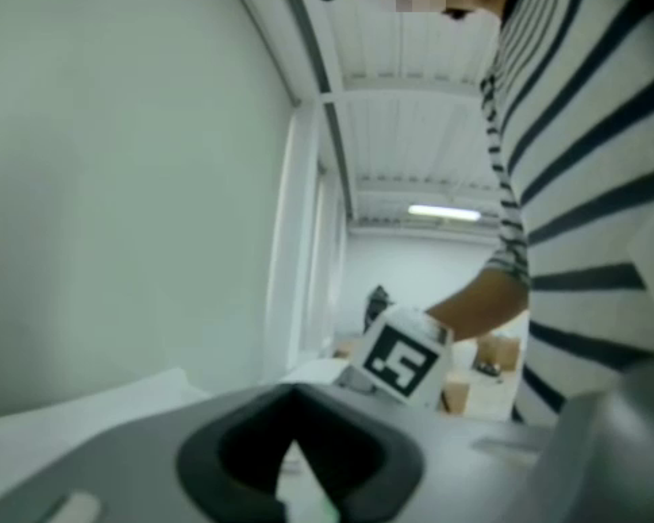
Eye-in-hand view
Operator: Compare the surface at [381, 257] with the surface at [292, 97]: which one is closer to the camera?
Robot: The closer one is the surface at [292, 97].
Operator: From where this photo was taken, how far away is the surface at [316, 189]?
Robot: The surface at [316, 189] sits about 2.3 metres away.
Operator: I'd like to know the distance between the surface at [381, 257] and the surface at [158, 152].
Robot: Around 3.9 metres.
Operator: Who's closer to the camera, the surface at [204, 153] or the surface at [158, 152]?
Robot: Looks like the surface at [158, 152].
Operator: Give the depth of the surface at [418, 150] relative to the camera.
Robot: 2.3 metres, roughly.
